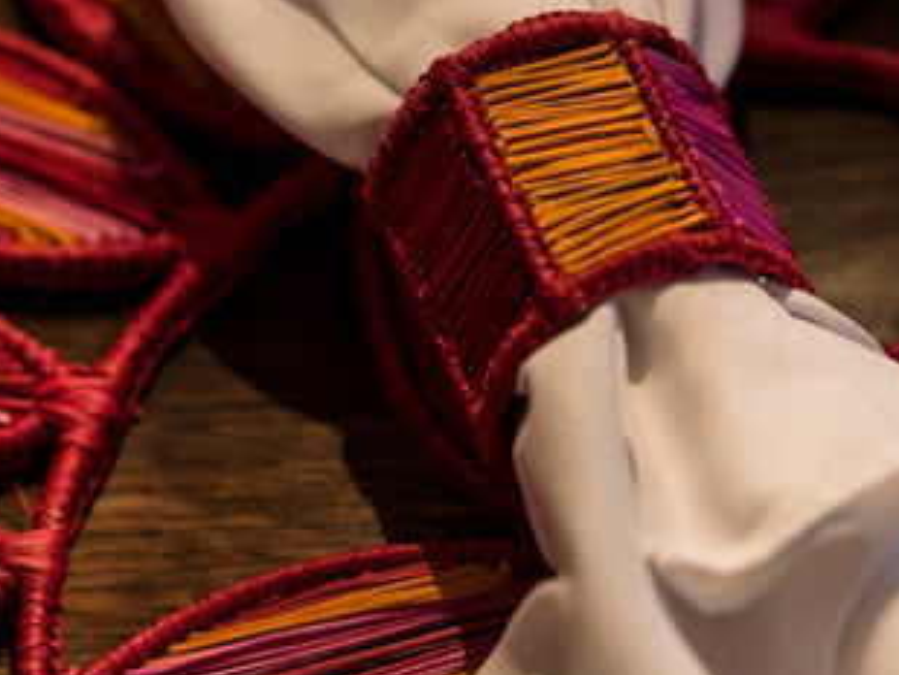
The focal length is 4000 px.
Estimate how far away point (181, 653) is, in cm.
60.1
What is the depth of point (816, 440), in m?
0.544
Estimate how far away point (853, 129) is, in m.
0.662
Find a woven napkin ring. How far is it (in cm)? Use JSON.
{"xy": [542, 210], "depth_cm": 58.3}
